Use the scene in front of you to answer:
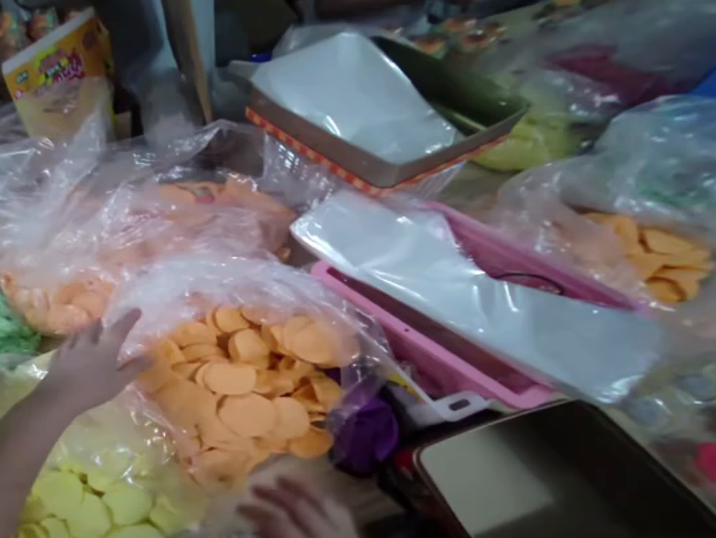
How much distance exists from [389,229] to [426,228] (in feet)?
0.152

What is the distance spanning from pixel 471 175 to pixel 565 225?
0.223 metres

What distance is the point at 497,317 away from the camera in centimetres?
52.0

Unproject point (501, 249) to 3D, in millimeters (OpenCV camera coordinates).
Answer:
(156, -25, 610)

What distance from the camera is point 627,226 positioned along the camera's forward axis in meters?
0.777

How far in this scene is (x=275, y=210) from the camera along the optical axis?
0.619 metres

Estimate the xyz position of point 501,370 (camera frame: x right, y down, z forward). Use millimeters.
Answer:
(137, 139, 491)

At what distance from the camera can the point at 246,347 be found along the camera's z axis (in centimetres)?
46.0

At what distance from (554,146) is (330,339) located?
0.708m

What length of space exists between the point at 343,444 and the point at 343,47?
668mm

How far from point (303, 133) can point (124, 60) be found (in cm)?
68.7

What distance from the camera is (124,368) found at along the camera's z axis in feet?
1.152

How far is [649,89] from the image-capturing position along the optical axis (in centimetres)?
91.9

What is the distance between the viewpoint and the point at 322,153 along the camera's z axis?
57.0 cm

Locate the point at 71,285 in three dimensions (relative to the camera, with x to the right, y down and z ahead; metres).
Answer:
(-0.376, 0.019, 0.494)

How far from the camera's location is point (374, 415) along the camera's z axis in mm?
522

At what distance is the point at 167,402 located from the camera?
1.281ft
